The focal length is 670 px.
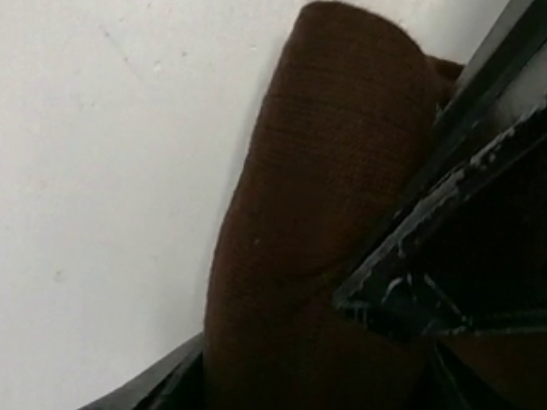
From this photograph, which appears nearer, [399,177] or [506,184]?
[506,184]

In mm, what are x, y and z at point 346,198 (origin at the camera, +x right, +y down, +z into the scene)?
(13, -1, 115)

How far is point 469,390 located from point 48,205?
0.10 metres

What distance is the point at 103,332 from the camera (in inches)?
6.10

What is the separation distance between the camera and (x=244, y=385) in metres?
0.12

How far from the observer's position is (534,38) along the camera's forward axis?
0.323ft

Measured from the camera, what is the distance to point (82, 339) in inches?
6.12

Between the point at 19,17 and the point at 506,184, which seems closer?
the point at 506,184

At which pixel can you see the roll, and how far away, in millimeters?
(310,307), 118 millimeters

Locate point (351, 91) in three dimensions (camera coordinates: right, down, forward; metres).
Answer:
(0.014, -0.020, 0.117)

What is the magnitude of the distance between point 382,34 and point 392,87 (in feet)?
0.03

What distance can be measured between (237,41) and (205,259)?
0.05m

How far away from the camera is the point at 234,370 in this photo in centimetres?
12.2

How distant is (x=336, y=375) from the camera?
119 mm

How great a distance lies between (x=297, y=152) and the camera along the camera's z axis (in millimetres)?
118

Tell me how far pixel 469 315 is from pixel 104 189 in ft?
0.27

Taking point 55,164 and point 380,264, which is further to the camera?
point 55,164

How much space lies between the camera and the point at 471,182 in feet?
0.30
